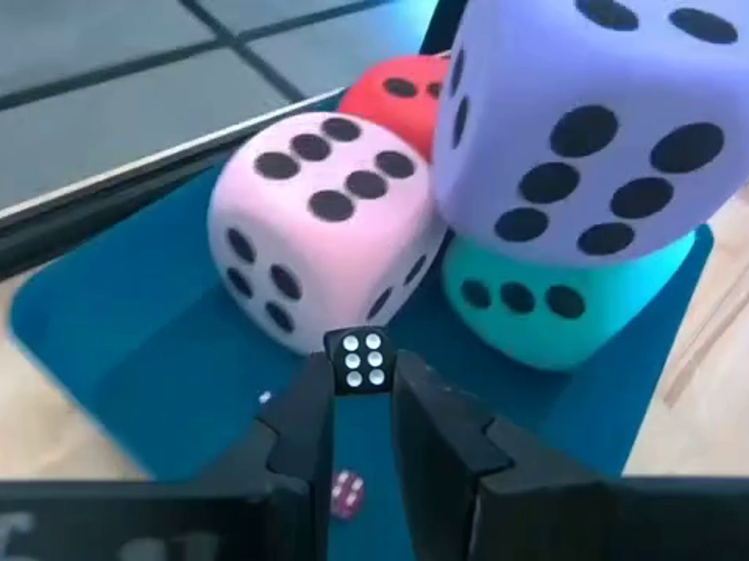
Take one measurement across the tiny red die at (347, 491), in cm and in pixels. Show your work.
Physical size ~ 1.8 cm
Opposite edges: (347, 471), (347, 519)
Size in pixels = 519 - 471 = 48 px
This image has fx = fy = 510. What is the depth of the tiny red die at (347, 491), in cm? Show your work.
Distance from the camera = focal length * physical size / size in pixels = 510 * 1.8 / 48 = 19.1 cm
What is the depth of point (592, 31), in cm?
12.5
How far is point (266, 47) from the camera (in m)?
1.964
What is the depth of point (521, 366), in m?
0.250
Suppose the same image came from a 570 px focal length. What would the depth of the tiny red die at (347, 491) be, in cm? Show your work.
Distance from the camera = focal length * physical size / size in pixels = 570 * 1.8 / 48 = 21.4 cm
